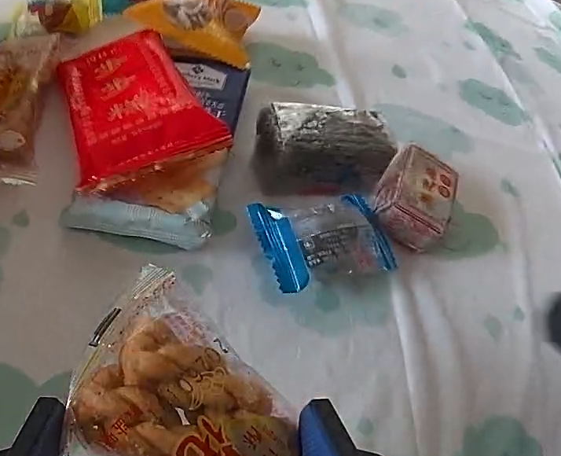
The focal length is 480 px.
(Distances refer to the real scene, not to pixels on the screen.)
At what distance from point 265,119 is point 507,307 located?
6.19 inches

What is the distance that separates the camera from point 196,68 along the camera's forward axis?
237 mm

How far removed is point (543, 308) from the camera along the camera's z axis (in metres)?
0.247

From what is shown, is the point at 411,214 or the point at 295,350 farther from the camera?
the point at 411,214

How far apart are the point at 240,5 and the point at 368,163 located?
0.134 m

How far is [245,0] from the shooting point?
320 mm

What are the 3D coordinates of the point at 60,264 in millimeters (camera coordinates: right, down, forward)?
(-87, 13, 178)

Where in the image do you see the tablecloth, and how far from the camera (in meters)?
[386, 11], 0.373 meters

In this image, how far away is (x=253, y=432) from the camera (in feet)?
0.359

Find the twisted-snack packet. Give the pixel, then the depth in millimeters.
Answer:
[189, 428], 104 millimeters

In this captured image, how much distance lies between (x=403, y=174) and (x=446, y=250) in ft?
0.157

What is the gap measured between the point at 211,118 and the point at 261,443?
0.126 m

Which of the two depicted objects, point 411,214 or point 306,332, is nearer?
point 306,332

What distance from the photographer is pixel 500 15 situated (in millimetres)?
472

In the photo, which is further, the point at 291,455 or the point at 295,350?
the point at 295,350

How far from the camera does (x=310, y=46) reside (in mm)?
306

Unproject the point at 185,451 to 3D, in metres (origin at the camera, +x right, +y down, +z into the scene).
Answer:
(-0.020, 0.051, 0.101)

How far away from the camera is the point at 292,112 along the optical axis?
20.8cm

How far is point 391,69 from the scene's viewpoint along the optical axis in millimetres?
320
